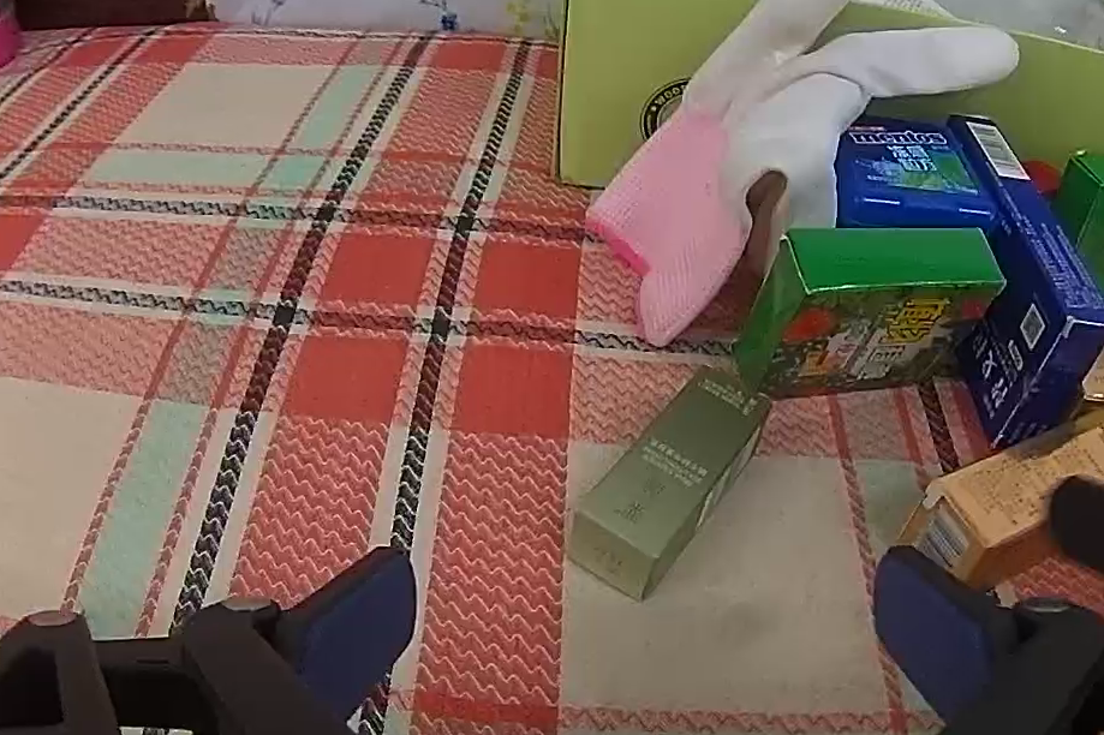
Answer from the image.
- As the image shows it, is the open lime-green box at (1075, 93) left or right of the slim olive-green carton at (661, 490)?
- right
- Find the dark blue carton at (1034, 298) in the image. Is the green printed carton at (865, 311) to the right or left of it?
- left
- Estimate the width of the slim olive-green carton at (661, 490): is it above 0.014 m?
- yes
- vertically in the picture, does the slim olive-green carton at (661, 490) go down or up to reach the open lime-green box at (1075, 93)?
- up
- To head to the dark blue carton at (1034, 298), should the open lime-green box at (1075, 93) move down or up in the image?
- down
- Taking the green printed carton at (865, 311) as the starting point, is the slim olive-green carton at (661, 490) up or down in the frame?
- down
